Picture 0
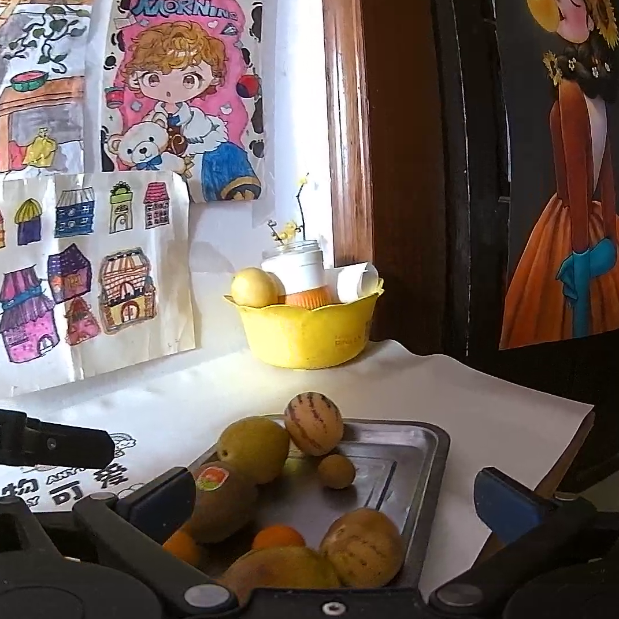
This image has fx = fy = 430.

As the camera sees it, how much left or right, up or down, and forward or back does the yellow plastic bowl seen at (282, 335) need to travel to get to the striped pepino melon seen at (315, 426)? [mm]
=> Right by 48 mm, down by 89 mm and back by 179 mm.
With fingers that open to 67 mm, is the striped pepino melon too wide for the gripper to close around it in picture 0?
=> No.
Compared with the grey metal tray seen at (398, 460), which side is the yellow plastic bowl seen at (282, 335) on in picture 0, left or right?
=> Left.
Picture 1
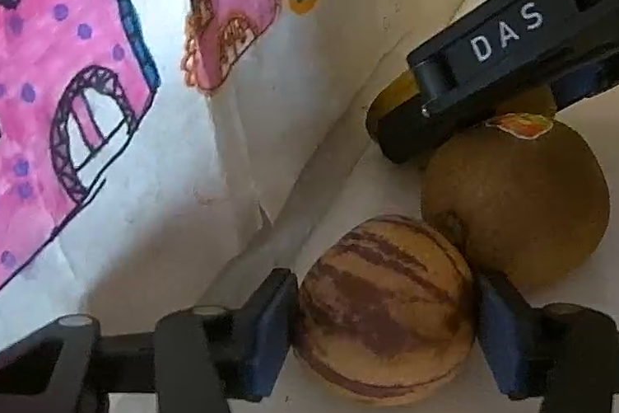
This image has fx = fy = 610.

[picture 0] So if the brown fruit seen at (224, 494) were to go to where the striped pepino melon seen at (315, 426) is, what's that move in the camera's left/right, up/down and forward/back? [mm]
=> Right by 55 mm, up by 34 mm and forward by 89 mm.
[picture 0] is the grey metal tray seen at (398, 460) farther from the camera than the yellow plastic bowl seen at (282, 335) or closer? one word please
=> Closer.
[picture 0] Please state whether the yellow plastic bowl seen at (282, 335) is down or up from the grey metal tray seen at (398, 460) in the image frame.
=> Up.
